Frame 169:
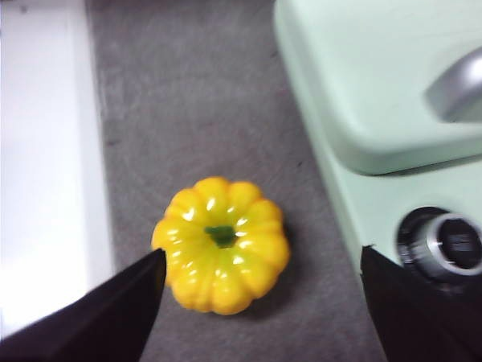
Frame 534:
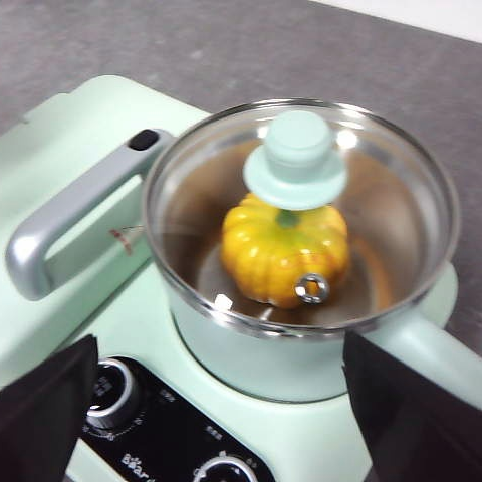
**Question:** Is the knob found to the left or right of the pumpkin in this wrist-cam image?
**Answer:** left

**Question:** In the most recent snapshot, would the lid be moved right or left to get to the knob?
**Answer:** left

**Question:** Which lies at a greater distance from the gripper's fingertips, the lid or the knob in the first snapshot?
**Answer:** lid

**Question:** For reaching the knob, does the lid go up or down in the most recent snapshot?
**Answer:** down

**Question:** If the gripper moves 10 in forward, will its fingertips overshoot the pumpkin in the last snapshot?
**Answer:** yes

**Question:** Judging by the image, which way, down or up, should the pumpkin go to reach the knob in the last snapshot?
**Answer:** down

